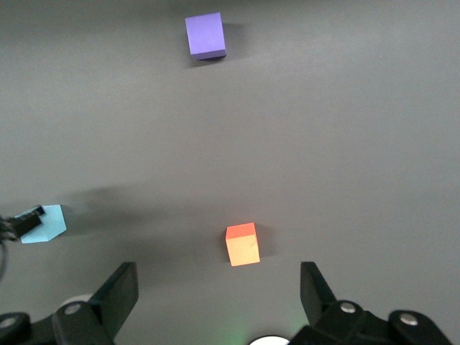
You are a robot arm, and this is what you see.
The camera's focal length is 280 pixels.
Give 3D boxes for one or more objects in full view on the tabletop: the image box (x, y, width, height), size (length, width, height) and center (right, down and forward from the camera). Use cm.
- orange cube: [226, 223, 34, 44]; [7.3, 6.3, 5.6]; [2.8, 14.9, 59.6] cm

